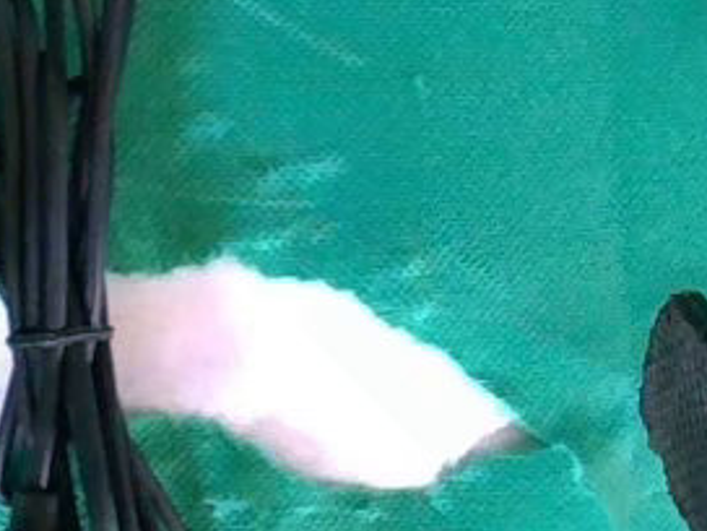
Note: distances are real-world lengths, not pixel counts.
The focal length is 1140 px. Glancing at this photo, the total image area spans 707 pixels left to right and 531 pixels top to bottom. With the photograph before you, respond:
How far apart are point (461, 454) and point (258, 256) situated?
48 mm

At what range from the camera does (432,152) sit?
0.628ft

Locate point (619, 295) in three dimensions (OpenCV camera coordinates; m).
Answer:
(0.045, 0.005, 0.204)

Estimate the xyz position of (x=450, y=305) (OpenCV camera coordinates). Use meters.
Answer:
(0.015, 0.007, 0.193)

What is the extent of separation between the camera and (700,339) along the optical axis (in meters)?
0.142

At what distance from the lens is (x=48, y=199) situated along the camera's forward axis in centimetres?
15.8

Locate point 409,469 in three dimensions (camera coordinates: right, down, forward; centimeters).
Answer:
(0.8, 3.4, 19.1)

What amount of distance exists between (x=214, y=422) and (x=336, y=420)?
2.0 centimetres

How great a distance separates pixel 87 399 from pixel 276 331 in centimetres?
3.5

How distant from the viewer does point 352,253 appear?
0.187 metres

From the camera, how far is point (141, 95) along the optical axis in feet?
0.572

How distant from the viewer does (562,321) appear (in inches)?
7.88

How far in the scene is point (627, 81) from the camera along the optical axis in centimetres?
20.4

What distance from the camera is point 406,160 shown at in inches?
7.47

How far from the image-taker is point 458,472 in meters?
0.194
